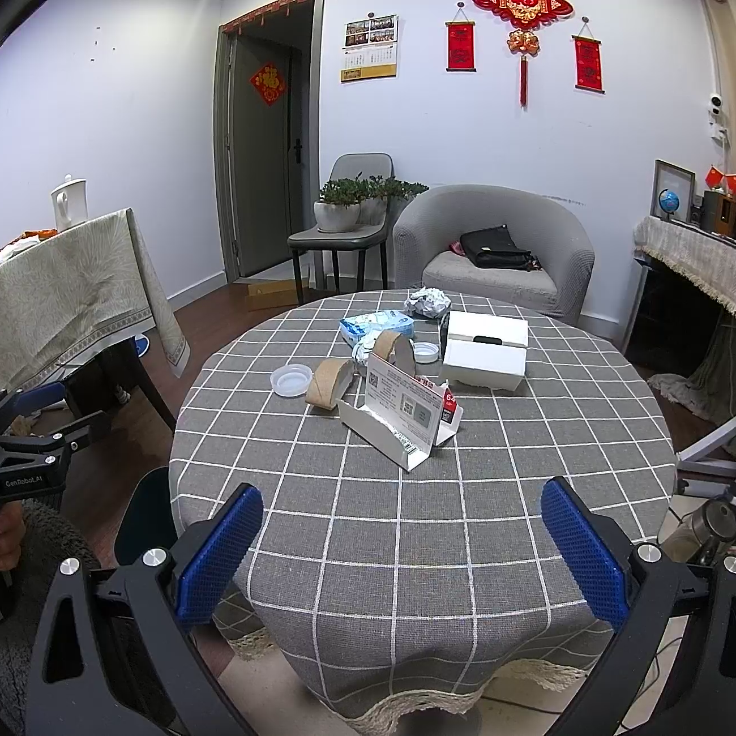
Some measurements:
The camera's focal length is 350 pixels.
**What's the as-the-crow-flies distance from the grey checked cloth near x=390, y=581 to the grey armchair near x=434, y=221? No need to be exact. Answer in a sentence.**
The grey checked cloth near x=390, y=581 and the grey armchair near x=434, y=221 sit about 133 centimeters from each other.

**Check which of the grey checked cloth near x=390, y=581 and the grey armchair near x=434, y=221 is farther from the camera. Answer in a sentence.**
Of the grey checked cloth near x=390, y=581 and the grey armchair near x=434, y=221, the more remote from the camera is the grey armchair.

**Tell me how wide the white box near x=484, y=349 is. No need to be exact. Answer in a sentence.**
In reality, the white box near x=484, y=349 is 7 centimeters wide.

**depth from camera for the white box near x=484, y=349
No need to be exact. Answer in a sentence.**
From where the picture was taken, the white box near x=484, y=349 is about 30 centimeters away.

